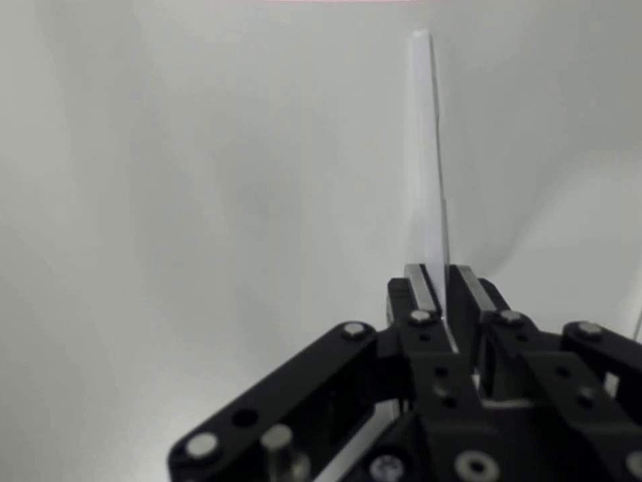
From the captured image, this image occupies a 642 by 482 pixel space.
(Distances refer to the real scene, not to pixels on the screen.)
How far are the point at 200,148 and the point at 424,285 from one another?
0.090 metres

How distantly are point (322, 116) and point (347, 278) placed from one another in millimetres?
60

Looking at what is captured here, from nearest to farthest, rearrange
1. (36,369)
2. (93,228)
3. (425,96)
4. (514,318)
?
(514,318)
(425,96)
(93,228)
(36,369)

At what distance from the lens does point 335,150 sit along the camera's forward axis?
15.8 centimetres

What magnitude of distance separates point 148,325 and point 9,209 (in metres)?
0.065

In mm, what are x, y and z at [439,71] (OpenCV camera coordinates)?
(39, -55, 146)

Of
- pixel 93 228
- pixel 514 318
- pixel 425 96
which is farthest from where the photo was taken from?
pixel 93 228

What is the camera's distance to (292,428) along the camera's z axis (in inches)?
3.59

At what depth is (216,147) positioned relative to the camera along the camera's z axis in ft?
0.529

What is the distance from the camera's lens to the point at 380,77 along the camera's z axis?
14.9 centimetres

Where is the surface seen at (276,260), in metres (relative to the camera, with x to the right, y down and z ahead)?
(-0.016, 0.007, 0.173)

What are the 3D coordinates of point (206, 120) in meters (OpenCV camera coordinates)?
(-0.039, -0.041, 0.158)

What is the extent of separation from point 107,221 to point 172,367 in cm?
6.4

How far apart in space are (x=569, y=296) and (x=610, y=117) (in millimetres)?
65

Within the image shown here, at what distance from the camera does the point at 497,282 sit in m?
0.168

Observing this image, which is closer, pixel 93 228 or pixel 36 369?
pixel 93 228

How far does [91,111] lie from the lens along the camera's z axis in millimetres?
161

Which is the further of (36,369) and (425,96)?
(36,369)

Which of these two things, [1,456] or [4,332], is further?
[1,456]

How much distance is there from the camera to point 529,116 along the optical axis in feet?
0.486

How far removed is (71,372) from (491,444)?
0.182 m

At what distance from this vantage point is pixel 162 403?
0.651 ft

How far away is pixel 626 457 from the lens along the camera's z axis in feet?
0.225
